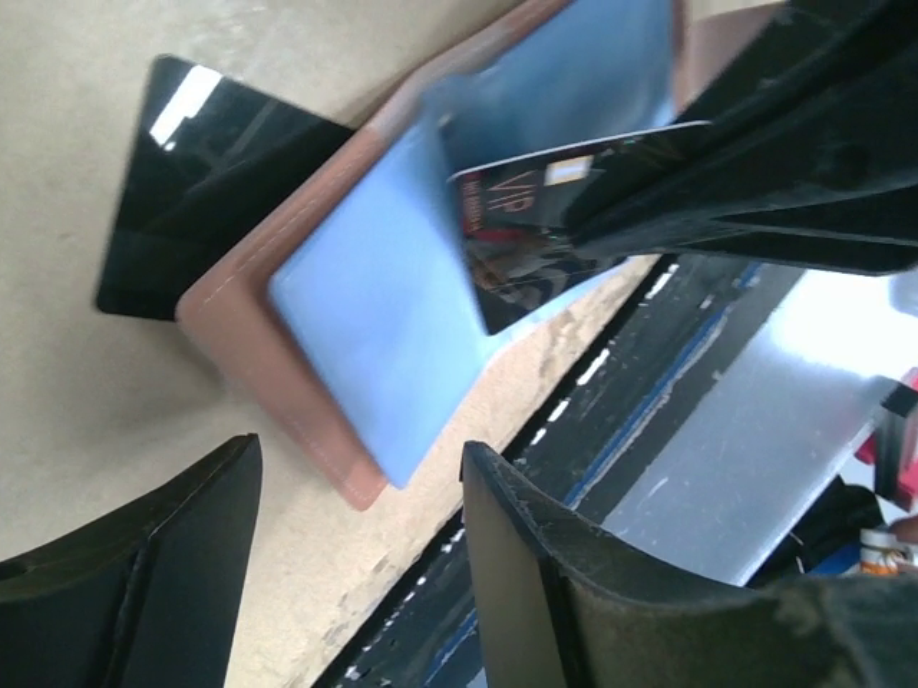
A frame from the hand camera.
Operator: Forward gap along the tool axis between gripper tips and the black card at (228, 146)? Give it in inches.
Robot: 1.4 inches along the approach axis.
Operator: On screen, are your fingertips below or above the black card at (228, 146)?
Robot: The fingertips appear below the black card at (228, 146) in the image.
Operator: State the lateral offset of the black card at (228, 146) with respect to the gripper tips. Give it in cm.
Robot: Probably 2.6 centimetres left.
